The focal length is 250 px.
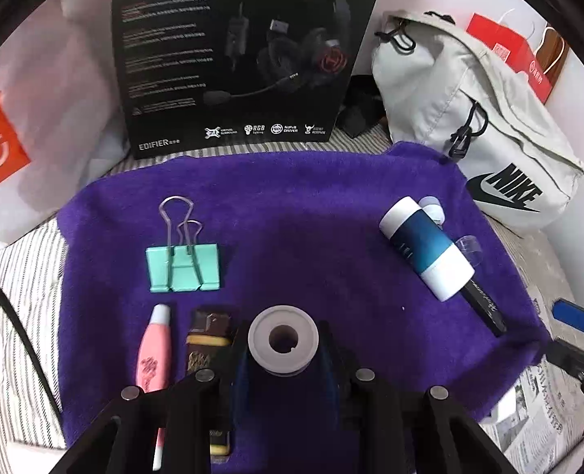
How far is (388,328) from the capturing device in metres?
0.141

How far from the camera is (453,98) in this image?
174 mm

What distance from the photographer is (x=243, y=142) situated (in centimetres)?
23.4

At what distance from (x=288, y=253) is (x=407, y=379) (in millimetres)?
112

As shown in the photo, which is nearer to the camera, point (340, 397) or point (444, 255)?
point (340, 397)

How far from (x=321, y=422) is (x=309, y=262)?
0.097m

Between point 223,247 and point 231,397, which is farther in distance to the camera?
point 223,247

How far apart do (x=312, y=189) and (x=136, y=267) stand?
0.137 m

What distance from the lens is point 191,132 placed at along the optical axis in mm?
203

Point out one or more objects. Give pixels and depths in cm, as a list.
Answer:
- teal binder clip (184, 267): 12.8 cm
- purple towel (308, 210): 18.6 cm
- brown-and-gold bar (208, 344): 10.9 cm
- white tape spool (284, 340): 10.4 cm
- pink tube (154, 356): 9.7 cm

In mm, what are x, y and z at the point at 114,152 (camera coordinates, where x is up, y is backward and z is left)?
(85, -181, 164)

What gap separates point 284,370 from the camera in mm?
85

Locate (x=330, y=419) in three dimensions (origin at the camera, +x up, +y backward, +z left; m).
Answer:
(-0.095, -0.104, -0.021)

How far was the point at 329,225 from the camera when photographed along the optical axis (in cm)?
18.1

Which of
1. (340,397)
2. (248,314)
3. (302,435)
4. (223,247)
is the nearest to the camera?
(340,397)

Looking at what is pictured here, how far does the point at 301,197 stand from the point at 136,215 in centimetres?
12.0

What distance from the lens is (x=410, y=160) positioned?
211 mm

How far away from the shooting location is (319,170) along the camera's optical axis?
0.607 feet
